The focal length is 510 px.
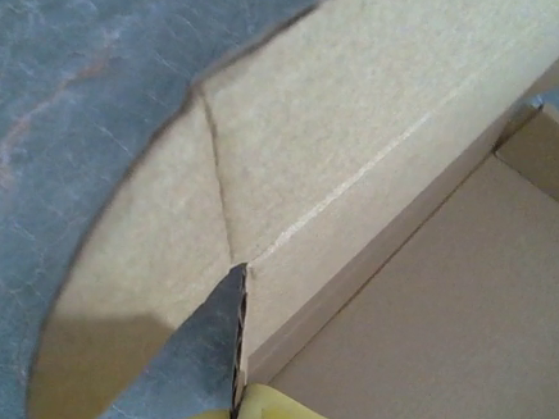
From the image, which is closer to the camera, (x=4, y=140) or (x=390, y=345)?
(x=4, y=140)

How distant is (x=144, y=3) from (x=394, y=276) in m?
0.182

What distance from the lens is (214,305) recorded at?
231 mm

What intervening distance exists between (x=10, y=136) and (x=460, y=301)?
0.230m

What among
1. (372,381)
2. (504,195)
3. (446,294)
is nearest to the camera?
(372,381)

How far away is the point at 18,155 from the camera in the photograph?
203 millimetres

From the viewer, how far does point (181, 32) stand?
245 millimetres

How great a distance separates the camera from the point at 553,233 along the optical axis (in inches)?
11.36

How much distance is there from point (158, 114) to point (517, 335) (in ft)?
0.700

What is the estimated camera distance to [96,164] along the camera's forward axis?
217mm

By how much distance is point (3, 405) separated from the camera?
0.187 metres

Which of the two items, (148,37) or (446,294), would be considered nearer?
(148,37)

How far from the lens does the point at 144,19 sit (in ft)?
0.778

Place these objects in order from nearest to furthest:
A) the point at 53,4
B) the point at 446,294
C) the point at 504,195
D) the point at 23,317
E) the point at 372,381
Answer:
the point at 23,317, the point at 53,4, the point at 372,381, the point at 446,294, the point at 504,195

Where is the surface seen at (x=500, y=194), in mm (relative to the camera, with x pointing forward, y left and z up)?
(290, -120, 8)

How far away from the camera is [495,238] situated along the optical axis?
28.2 cm

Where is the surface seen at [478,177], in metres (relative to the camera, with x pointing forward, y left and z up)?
(0.292, -0.109, 0.017)

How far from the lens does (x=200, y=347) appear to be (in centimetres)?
22.6

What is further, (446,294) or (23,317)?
(446,294)

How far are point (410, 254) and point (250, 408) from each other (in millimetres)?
199

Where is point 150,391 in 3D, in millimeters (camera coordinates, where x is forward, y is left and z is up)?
(213, 56, -80)

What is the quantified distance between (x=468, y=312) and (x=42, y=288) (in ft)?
0.682

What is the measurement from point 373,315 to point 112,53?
6.97 inches
